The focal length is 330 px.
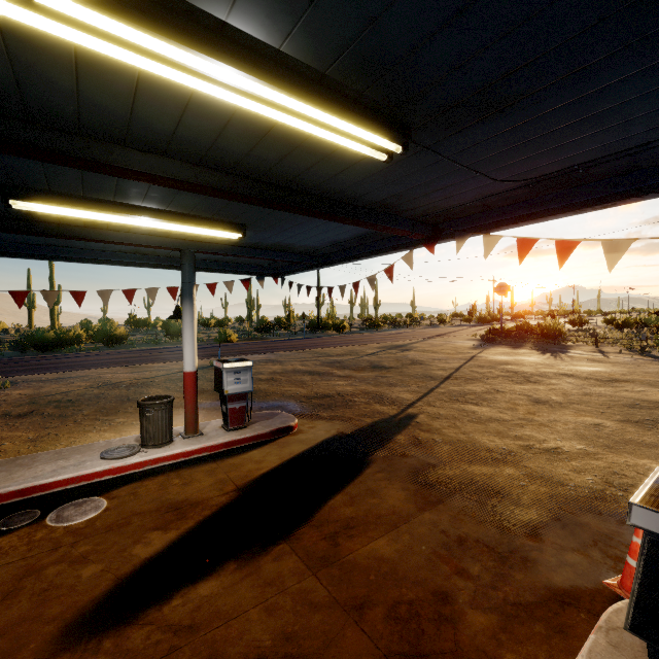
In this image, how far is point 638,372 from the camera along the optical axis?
45.6 feet

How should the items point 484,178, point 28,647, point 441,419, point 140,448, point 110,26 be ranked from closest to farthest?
1. point 110,26
2. point 28,647
3. point 484,178
4. point 140,448
5. point 441,419

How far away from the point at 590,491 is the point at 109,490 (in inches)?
295

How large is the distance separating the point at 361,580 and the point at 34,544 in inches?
154

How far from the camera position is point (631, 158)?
3.34 metres

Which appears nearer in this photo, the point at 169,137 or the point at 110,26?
the point at 110,26

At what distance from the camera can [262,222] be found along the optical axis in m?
5.59

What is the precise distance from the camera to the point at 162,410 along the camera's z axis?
6328mm

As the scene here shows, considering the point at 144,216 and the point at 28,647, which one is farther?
the point at 144,216

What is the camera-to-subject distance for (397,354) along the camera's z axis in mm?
18938

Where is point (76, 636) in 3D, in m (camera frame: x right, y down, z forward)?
(-2.15, 2.62, 2.80)

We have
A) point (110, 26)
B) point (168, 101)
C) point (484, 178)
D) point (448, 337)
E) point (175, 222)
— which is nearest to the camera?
point (110, 26)

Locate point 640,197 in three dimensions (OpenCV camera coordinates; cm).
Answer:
(342, -145, 361)

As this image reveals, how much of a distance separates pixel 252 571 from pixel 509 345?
24.3 metres

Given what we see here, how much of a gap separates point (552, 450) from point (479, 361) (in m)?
10.3

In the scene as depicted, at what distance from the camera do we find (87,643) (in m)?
2.75

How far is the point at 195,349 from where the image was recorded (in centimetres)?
695

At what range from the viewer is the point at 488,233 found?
5.16 meters

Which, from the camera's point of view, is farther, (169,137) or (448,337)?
(448,337)

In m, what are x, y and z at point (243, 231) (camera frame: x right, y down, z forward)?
(-1.48, -1.69, 5.66)

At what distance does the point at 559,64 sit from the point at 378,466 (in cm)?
570

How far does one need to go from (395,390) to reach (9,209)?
34.1ft

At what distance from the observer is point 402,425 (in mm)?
8133
